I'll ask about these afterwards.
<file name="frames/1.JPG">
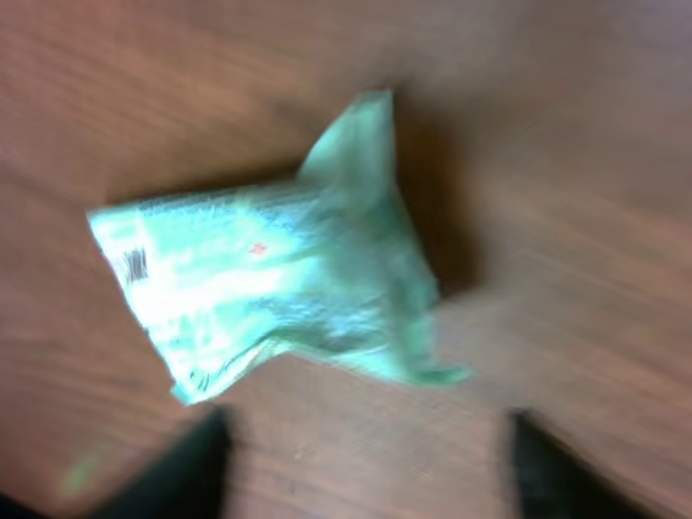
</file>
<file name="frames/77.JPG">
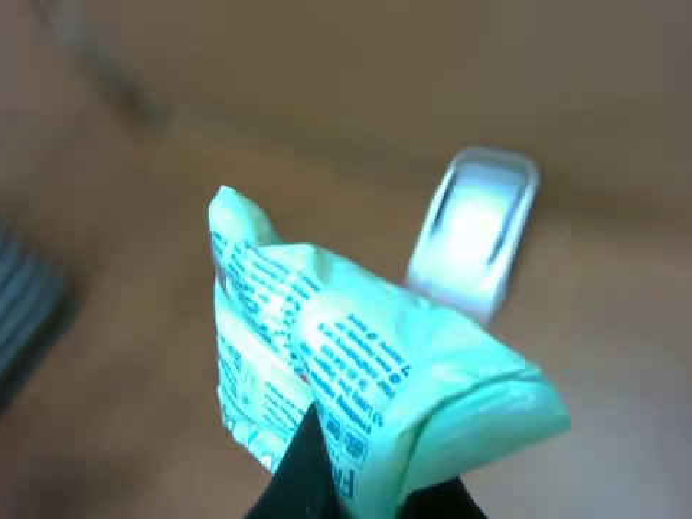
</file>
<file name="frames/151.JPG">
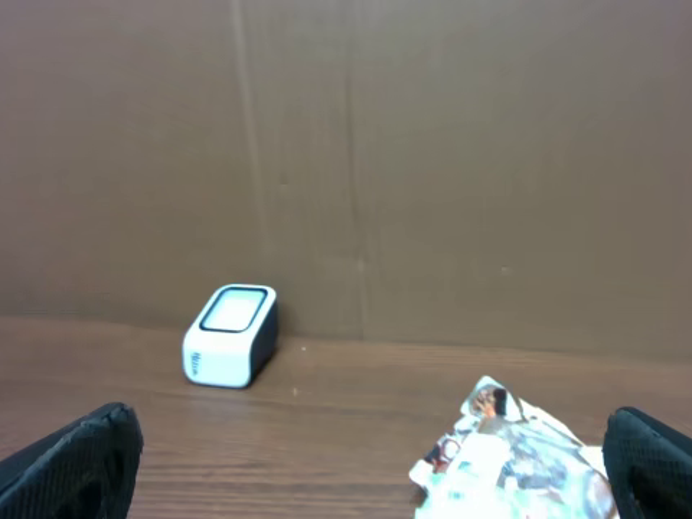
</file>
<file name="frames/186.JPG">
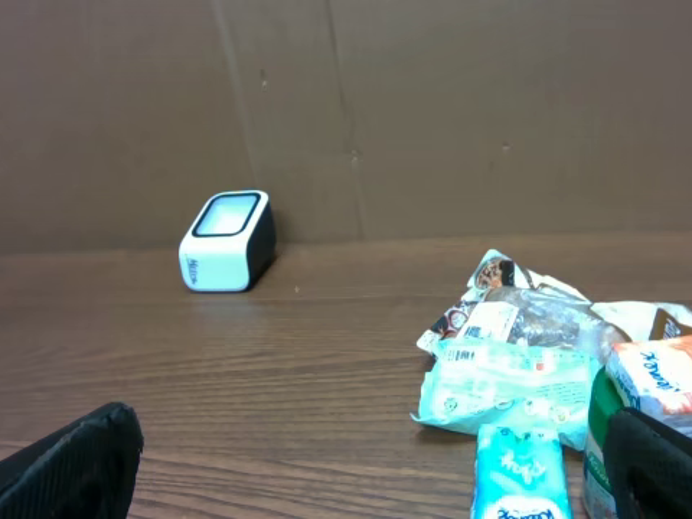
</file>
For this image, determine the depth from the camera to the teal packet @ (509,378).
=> roughly 31.5 cm
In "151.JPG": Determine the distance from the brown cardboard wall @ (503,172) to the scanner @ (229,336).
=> roughly 38.8 cm
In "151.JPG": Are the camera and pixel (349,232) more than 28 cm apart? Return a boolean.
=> true
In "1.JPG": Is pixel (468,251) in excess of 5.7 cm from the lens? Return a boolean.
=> true
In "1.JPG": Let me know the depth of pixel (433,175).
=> roughly 12.8 cm
